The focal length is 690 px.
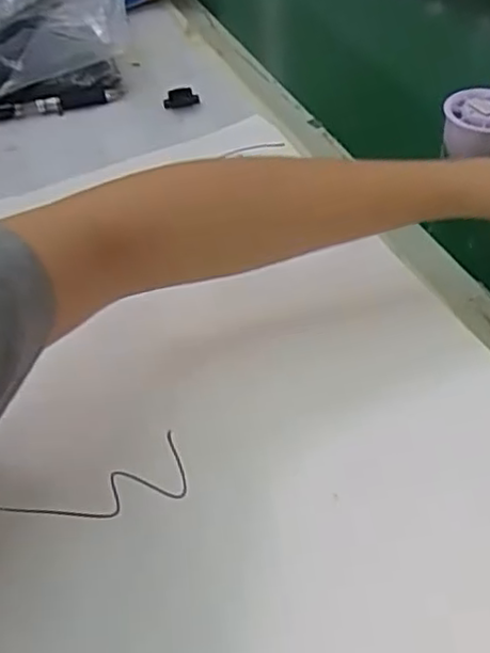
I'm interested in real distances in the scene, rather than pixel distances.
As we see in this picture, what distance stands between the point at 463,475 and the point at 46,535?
0.201 metres

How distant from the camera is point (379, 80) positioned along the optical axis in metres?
1.103

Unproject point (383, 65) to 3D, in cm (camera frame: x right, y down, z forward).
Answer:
(22.0, -41.2, 108.0)

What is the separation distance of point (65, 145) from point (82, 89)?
54 mm

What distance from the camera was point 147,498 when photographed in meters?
0.337

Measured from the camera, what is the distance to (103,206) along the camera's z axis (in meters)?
0.330

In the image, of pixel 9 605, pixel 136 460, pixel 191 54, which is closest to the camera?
pixel 9 605

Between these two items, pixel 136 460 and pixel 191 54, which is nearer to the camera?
pixel 136 460

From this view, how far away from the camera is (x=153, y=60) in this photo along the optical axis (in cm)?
65.2

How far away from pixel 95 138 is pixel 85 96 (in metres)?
0.040

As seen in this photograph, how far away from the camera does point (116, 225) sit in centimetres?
33.5

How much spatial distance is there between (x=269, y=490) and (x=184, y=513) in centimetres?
4.3

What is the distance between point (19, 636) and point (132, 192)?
0.677 ft

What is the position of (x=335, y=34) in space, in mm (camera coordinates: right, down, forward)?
(140, -448, 1059)

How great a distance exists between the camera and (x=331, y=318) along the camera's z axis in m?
0.403

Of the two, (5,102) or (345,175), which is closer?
(345,175)

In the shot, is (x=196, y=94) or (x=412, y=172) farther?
(x=196, y=94)

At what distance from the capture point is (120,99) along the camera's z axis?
60.8 cm

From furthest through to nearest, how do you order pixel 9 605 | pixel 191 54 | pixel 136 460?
1. pixel 191 54
2. pixel 136 460
3. pixel 9 605

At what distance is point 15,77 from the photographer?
0.601 meters

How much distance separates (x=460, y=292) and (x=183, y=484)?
0.680 ft

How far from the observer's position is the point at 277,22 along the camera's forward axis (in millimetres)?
1070

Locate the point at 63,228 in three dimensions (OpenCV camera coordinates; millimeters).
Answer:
(-82, -44, 323)
